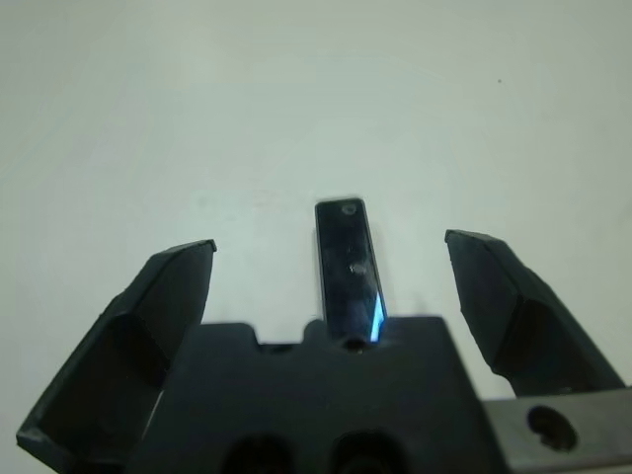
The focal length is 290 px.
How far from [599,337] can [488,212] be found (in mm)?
81

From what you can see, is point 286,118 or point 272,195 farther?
point 286,118

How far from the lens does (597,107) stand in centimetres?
21.7

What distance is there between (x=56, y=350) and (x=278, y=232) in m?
0.131

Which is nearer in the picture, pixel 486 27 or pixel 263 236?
pixel 263 236

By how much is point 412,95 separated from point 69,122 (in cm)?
30.1

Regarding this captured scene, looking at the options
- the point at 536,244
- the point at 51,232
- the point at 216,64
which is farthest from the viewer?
the point at 216,64

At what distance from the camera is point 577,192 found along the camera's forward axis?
177 mm

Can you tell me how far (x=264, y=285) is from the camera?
15.9cm

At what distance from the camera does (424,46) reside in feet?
0.911

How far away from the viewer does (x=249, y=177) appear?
20.4 cm

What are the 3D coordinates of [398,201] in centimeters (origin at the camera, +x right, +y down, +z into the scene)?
(4.5, -3.2, 18.3)

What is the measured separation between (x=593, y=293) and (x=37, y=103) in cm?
47.7

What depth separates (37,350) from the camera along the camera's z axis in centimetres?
14.9

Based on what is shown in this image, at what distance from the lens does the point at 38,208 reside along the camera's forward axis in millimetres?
203

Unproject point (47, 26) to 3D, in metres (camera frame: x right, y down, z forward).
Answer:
(-0.403, -0.330, 0.398)

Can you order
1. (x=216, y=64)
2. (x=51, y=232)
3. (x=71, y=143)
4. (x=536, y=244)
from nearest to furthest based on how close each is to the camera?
(x=536, y=244) → (x=51, y=232) → (x=71, y=143) → (x=216, y=64)

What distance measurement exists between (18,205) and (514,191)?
34.2cm

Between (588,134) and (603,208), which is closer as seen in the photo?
(603,208)

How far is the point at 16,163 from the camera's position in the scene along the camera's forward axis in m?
0.234

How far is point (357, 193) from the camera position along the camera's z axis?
18.9 cm

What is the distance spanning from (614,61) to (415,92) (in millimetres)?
190

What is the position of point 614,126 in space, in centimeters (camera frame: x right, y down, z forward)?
(20.9, -9.2, 20.5)
